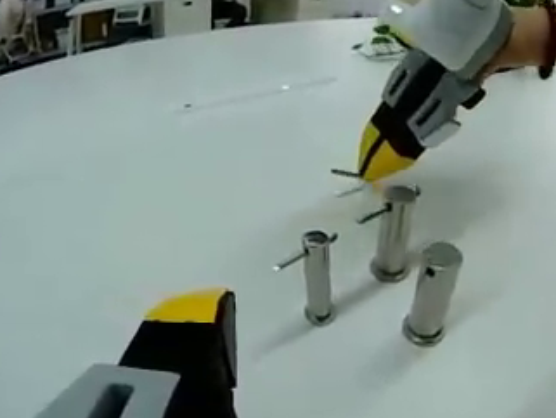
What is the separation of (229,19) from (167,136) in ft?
13.266

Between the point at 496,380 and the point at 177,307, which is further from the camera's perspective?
the point at 496,380

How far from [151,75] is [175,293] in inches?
21.14

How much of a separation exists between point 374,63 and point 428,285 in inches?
24.59

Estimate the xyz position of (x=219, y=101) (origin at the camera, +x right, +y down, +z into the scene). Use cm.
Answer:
(-9.1, -15.0, 51.6)

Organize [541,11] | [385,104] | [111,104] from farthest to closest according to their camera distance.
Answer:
1. [111,104]
2. [385,104]
3. [541,11]

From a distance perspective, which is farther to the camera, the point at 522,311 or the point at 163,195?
the point at 163,195

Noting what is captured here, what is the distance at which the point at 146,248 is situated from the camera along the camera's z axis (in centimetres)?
27.4

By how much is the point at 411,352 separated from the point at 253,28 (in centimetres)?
107.1

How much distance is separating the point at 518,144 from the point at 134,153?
0.466 meters

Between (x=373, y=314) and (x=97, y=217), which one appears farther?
(x=97, y=217)

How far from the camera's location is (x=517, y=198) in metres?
0.291

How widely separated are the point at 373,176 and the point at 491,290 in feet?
0.452

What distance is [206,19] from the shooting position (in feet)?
8.870

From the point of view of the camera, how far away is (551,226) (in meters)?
0.253

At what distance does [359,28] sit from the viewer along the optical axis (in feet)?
3.431

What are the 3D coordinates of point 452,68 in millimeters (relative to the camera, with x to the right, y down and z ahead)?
(111, -90, 203)

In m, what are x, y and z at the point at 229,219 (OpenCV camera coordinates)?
(-0.040, 0.009, 0.301)

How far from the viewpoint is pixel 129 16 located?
155.55 inches

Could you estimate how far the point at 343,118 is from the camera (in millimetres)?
454

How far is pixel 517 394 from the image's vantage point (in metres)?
0.151

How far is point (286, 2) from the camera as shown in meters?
3.130

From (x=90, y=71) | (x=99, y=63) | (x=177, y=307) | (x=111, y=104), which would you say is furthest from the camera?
(x=99, y=63)
